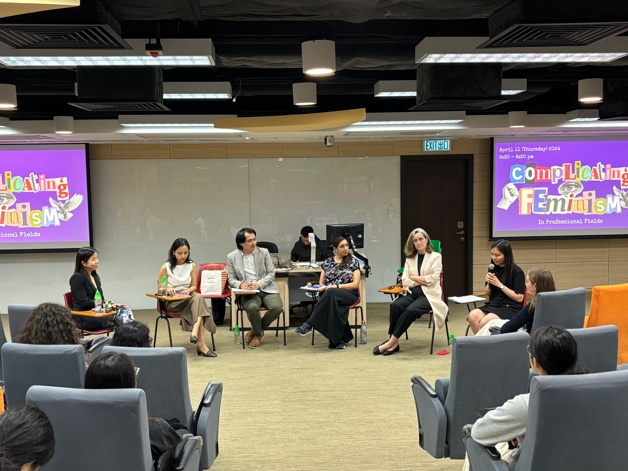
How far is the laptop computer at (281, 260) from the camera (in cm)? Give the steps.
Endpoints: (271, 260), (290, 260)
Actual size ≈ 26.6 cm
Apparent size = 290 - 271 = 19 px
Focal length ≈ 510 px
Depth = focal length × actual size / apparent size = 510 × 26.6 / 19 = 714.0 cm
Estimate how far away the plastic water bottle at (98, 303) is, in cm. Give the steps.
Endpoints: (97, 290), (97, 314)
Actual size ≈ 23.4 cm
Apparent size = 314 - 290 = 24 px
Depth = focal length × actual size / apparent size = 510 × 23.4 / 24 = 497.2 cm
